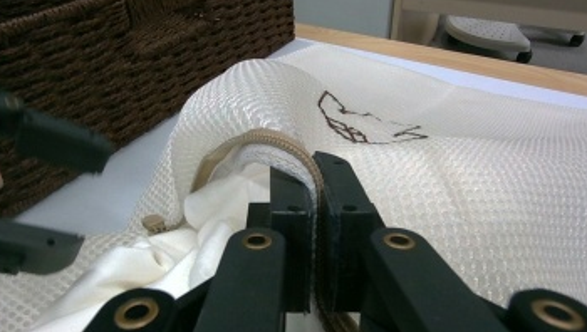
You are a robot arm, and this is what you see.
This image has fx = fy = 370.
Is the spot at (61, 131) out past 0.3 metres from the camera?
No.

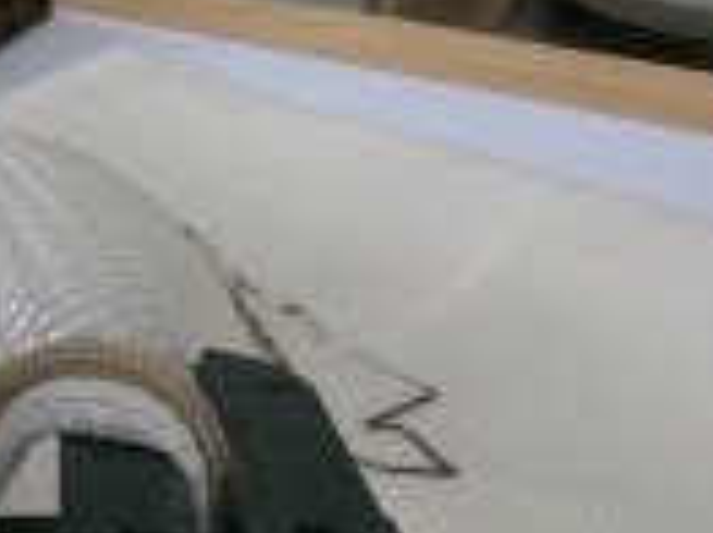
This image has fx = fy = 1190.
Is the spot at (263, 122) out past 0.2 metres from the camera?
Yes.

